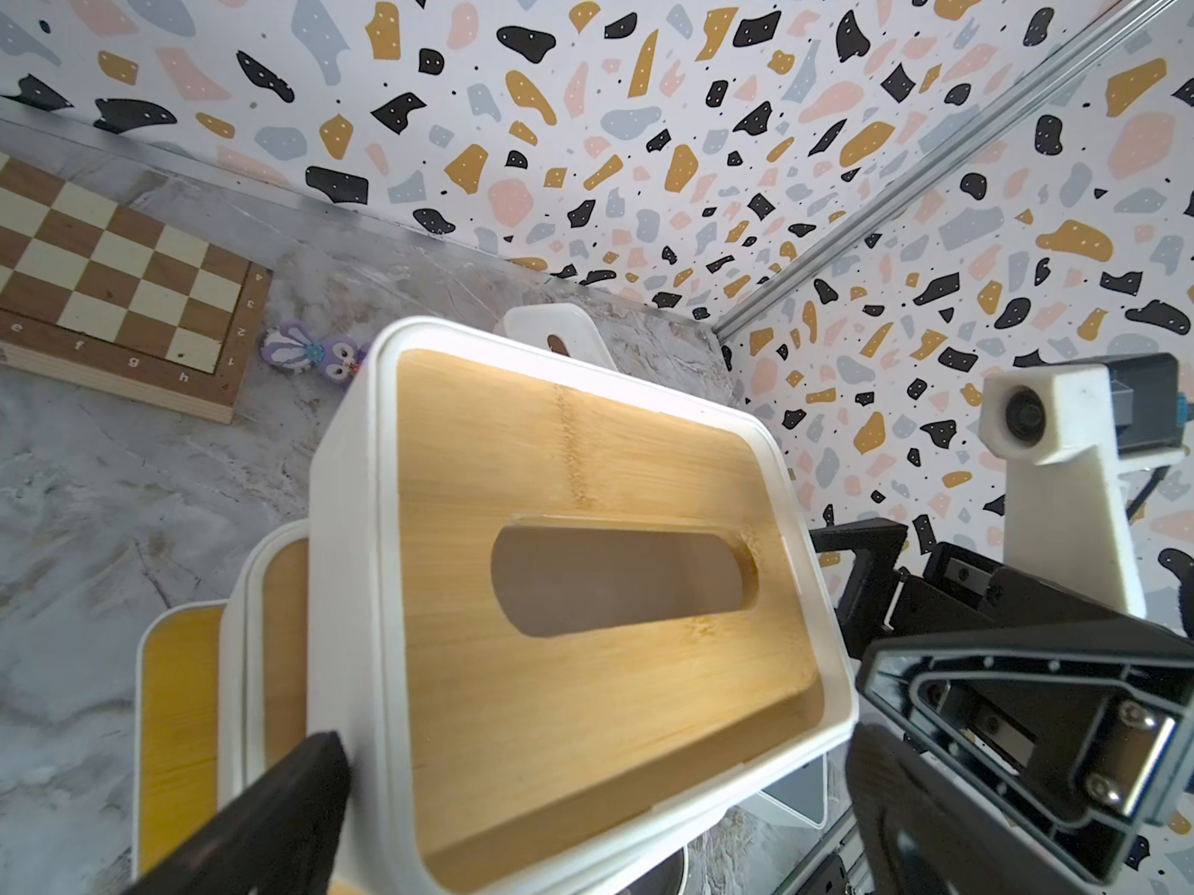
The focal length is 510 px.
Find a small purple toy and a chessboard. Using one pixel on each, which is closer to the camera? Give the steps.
Small purple toy: pixel (292, 351), depth ≈ 39.5 cm
Chessboard: pixel (37, 276), depth ≈ 30.3 cm
Comparison: 30.3 < 39.5
Closer to the camera: chessboard
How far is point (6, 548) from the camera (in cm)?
27.7
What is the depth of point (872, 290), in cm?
78.6
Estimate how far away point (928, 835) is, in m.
0.072
